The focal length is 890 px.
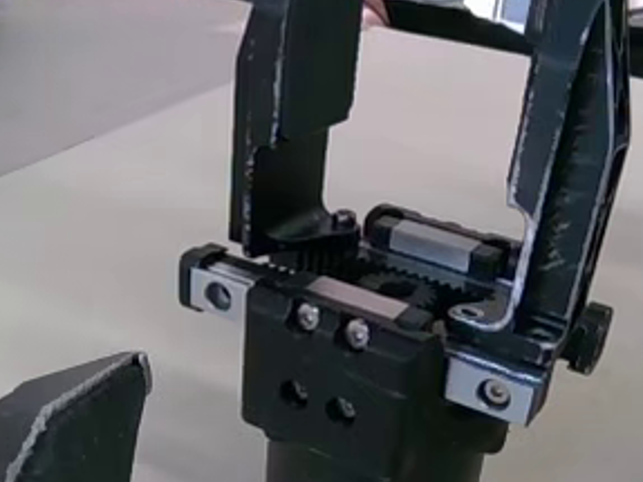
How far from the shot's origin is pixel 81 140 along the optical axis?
0.435 m

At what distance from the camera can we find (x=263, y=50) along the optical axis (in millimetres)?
164

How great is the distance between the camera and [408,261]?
19.3 cm

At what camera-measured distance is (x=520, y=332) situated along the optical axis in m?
0.155

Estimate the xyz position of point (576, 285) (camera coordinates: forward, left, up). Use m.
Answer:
(0.153, -0.044, -0.008)

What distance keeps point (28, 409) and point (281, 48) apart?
0.320ft

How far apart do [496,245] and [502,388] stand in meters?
0.045

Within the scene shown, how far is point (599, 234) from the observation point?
0.152m

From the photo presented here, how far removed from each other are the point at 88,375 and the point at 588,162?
0.090 metres

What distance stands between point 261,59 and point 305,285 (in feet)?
0.137

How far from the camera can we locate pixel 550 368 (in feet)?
0.505

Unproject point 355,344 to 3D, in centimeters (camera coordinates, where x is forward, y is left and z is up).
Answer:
(15.7, -0.6, -1.8)

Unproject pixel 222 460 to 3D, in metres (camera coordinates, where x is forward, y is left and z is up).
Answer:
(0.222, 0.025, -0.055)

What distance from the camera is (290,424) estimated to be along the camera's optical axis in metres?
0.167

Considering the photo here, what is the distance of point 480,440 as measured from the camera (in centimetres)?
17.3

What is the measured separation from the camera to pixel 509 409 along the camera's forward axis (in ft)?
0.504
